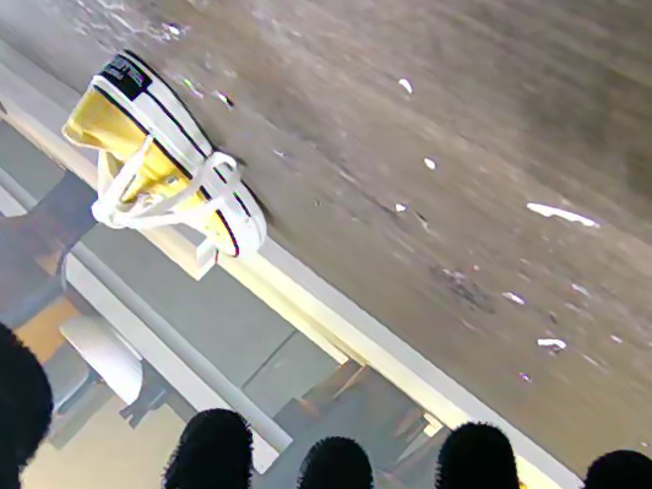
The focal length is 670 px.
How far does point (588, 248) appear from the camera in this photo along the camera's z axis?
0.622 ft

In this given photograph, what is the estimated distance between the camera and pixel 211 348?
66.7 centimetres

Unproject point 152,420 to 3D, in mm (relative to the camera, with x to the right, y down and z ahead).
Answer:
(-173, 177, 648)

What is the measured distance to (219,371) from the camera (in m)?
0.652

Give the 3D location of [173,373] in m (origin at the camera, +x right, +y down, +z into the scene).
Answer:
(-0.155, 0.132, 0.667)

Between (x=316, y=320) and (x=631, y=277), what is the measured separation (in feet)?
1.563

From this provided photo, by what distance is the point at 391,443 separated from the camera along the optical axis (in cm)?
56.9

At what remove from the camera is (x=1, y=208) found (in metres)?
0.845

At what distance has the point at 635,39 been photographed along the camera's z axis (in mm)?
117

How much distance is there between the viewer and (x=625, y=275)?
0.186 metres

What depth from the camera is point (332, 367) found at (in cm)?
62.0

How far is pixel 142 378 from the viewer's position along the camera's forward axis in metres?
0.674

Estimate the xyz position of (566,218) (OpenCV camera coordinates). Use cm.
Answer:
(6.5, -0.6, 18.4)
